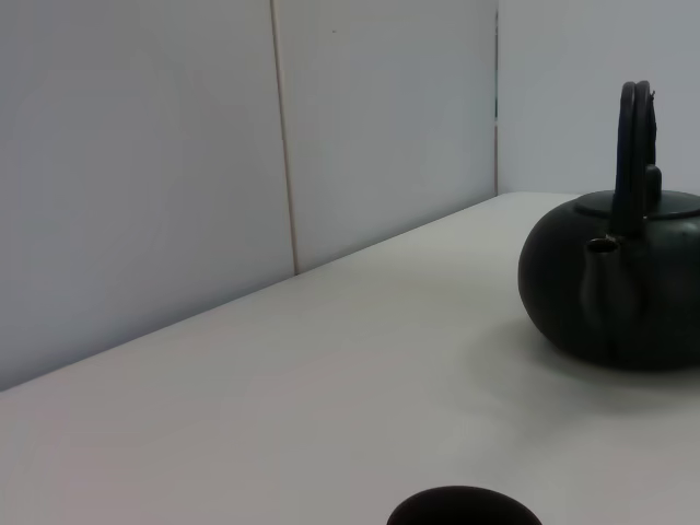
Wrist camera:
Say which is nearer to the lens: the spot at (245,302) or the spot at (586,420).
the spot at (586,420)
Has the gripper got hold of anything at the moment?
No, it doesn't appear to be holding anything.
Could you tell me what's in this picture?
A dark, rounded teapot or kettle with an upright handle sits on a white surface beside pale panelled walls, with a rounded black shape poking in at the bottom edge.
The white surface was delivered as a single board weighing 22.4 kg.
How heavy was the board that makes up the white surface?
It weighed 22.4 kg.
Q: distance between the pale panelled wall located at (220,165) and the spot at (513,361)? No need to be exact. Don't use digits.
eleven inches
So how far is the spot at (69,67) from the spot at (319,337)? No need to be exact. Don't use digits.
nine inches
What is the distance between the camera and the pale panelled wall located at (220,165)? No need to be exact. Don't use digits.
twenty-one inches
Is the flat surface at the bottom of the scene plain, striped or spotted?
Plain
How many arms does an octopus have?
An octopus has eight arms.
